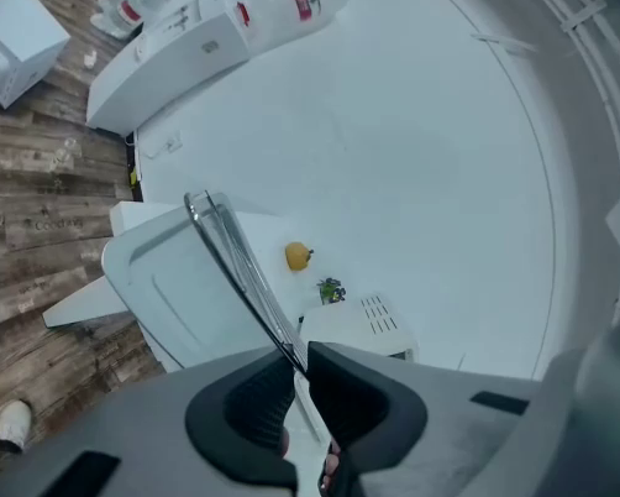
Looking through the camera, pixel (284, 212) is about 704 millimeters away.
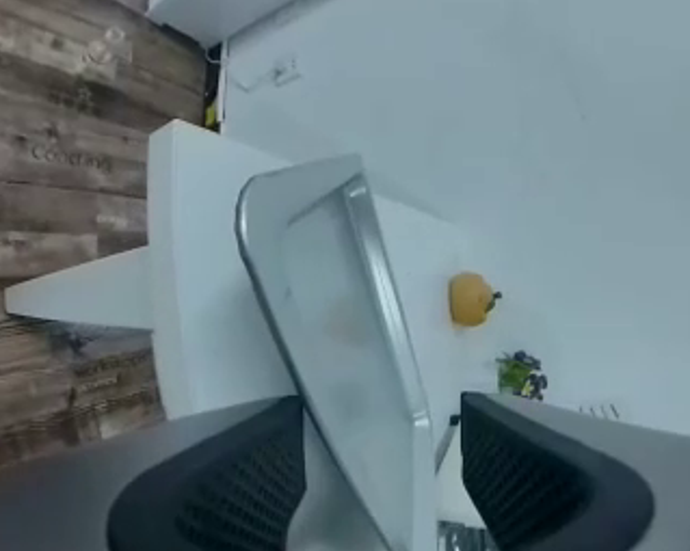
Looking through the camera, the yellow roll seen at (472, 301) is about 531 millimeters away.
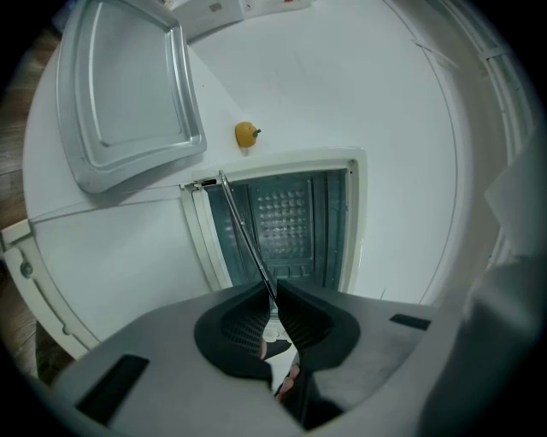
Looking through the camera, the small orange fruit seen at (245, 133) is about 408 millimeters away.
